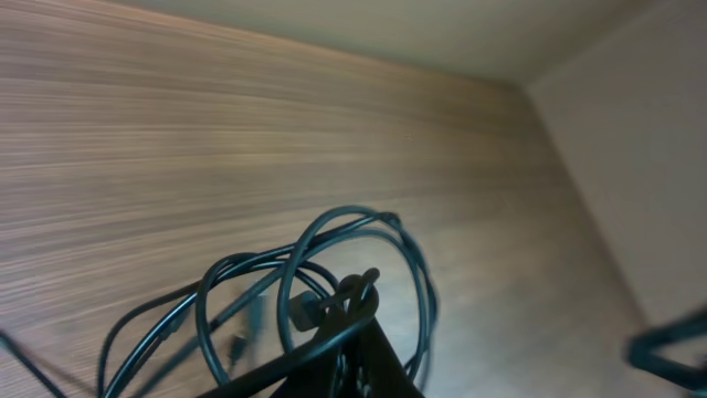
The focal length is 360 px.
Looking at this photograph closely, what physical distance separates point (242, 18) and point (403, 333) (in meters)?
0.399

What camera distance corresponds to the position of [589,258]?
0.720 meters

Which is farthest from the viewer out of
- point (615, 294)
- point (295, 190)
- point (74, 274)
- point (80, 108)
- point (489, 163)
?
point (615, 294)

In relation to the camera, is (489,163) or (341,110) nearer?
(341,110)

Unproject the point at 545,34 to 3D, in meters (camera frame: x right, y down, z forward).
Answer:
(0.372, -0.321, 0.690)

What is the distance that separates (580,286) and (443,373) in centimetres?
41.2

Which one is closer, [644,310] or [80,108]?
[80,108]

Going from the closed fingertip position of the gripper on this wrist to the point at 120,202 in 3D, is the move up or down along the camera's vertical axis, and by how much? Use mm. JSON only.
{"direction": "up", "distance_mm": 31}

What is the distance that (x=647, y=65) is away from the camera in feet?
2.404

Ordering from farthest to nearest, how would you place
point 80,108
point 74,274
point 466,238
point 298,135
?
1. point 466,238
2. point 298,135
3. point 80,108
4. point 74,274

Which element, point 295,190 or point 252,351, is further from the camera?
point 295,190

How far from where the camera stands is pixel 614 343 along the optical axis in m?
0.639

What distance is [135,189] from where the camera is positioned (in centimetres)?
28.0

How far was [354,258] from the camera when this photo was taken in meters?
0.377

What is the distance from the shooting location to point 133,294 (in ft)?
0.826

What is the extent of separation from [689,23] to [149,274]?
0.982m

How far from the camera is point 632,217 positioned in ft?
2.545

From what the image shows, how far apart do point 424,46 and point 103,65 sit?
464 mm

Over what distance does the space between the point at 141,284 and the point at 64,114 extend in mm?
145

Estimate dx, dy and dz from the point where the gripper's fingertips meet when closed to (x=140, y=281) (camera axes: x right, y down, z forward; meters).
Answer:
(-0.154, 0.025, 0.162)

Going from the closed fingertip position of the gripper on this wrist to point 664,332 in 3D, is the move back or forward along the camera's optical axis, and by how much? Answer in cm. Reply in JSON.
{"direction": "forward", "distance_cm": 10.3}

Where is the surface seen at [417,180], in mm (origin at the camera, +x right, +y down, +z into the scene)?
(86, -26, 492)

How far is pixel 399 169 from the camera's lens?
18.89 inches

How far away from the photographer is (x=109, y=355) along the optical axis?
23.1 cm

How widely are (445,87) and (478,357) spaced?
452 mm

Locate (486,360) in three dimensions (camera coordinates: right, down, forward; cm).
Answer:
(16.1, 19.5, 43.1)

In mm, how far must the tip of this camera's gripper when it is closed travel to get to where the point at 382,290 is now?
296
